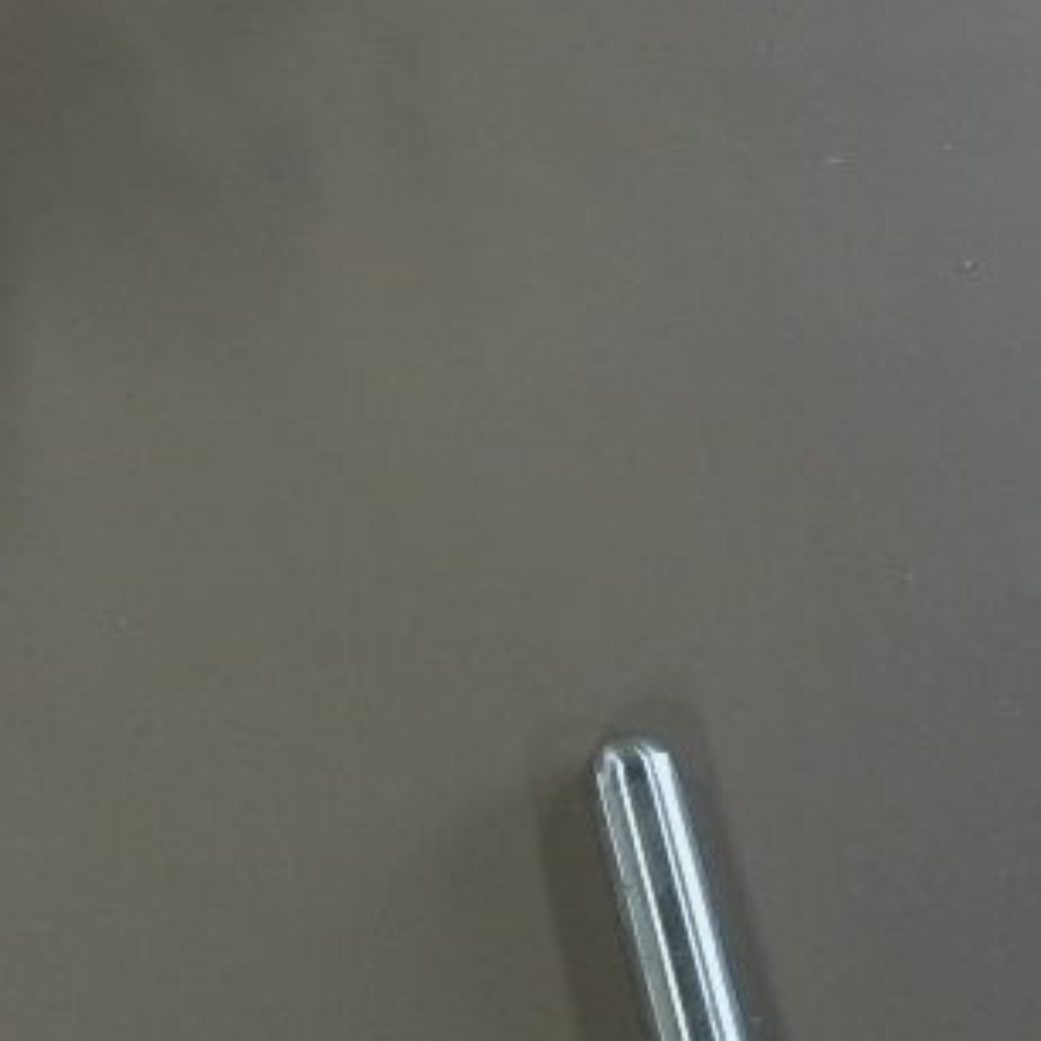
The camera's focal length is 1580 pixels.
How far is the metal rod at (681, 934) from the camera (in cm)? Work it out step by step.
Actual size ≈ 2.2 cm
Edge pixels: (633, 947), (718, 925)
Size in the image = sqrt((718 - 633)^2 + (947 - 925)^2) = 88 px
Distance = focal length * actual size / size in the image = 1580 * 2.2 / 88 = 39.5 cm
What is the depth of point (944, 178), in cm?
47.2
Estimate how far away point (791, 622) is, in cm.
42.8
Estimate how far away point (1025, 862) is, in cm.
41.6
